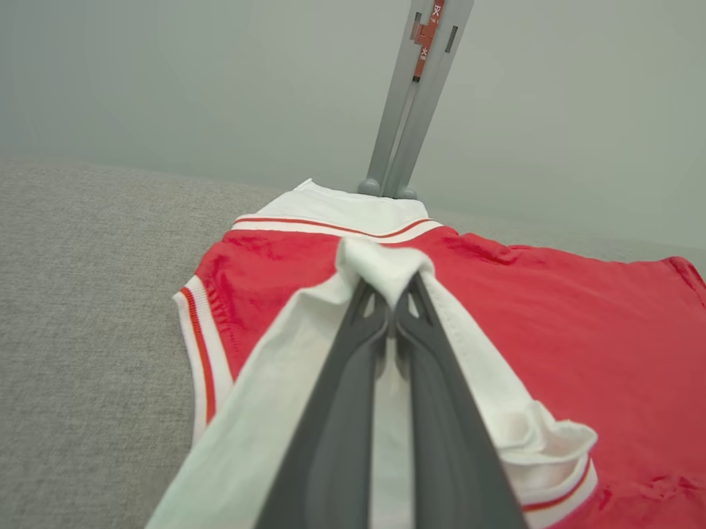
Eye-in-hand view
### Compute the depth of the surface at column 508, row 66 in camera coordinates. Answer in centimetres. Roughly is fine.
52 centimeters.

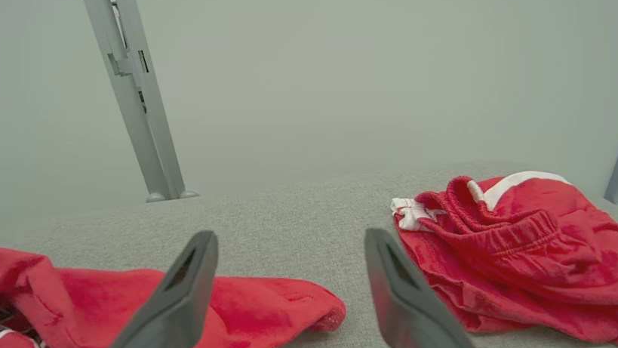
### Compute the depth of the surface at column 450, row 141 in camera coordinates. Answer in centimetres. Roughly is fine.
77 centimeters.

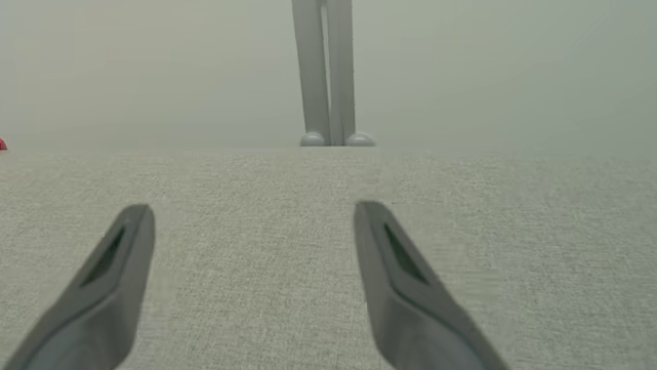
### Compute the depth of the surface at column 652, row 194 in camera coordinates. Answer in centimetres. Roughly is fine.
36 centimeters.

